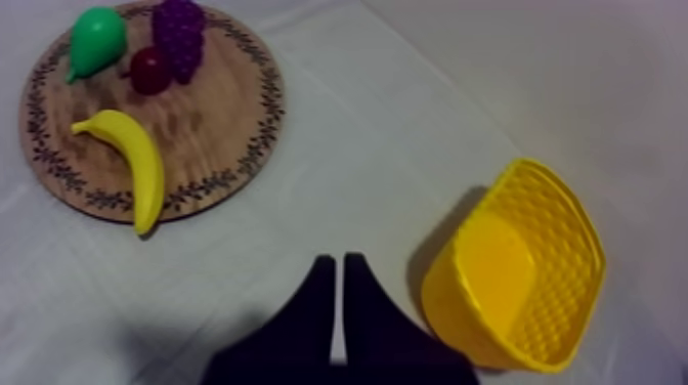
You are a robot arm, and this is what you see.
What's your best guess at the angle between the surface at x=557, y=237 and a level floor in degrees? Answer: about 85°
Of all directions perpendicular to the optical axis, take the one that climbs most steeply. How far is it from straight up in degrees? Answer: about 57°
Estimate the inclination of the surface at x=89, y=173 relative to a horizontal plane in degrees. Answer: about 10°
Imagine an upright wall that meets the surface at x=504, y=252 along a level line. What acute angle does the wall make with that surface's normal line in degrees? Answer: about 2°
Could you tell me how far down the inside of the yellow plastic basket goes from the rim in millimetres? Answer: about 96 mm
